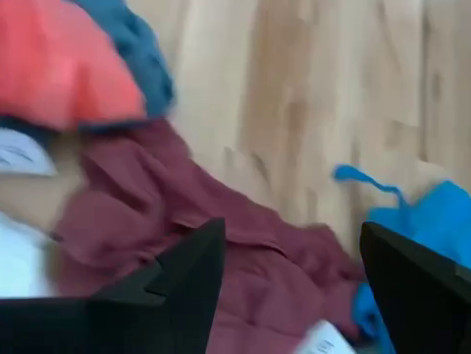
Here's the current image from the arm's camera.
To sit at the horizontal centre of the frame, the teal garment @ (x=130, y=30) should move right.
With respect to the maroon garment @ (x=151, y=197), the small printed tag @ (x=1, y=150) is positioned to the left in the frame.
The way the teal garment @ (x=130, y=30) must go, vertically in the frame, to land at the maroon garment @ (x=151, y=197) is down.
